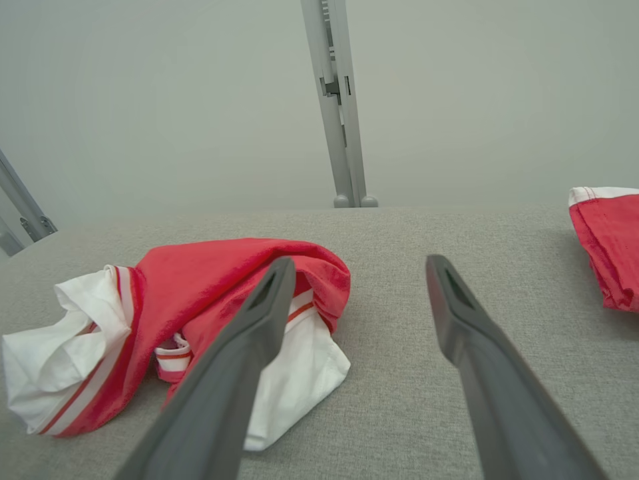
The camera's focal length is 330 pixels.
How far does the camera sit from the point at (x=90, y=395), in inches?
9.5 inches
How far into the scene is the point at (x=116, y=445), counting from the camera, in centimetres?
24.0 centimetres
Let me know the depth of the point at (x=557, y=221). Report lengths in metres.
0.354 metres
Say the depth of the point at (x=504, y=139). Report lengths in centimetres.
61.0 centimetres
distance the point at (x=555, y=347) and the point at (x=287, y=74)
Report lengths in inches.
25.9 inches
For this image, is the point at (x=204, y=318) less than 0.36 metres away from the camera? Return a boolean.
true
